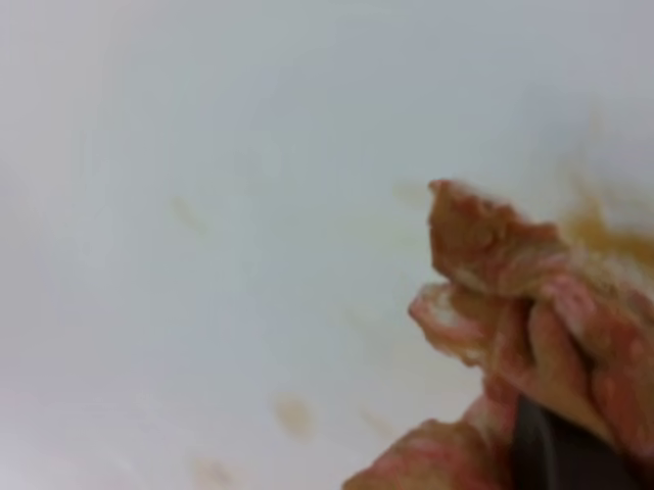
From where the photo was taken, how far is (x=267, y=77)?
278 millimetres

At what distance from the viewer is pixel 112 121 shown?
0.285 metres

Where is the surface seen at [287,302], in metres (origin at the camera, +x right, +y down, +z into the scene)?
(-0.011, 0.016, 0.246)

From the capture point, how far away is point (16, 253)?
0.273m

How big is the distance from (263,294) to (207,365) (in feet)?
0.116

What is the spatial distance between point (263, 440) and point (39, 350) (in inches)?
4.03

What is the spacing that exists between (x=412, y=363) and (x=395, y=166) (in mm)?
81

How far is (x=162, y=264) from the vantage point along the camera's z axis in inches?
10.25

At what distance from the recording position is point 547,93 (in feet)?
0.832

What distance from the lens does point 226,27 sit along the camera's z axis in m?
0.290

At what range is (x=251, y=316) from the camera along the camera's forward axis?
247 mm

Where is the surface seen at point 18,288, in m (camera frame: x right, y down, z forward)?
(-0.127, 0.011, 0.268)

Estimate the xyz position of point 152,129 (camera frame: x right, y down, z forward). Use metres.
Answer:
(-0.073, -0.060, 0.280)

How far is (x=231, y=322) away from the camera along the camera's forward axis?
0.248m

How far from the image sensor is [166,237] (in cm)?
26.4

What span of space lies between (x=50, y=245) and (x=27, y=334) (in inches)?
1.54

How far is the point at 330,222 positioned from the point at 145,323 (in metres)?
0.086
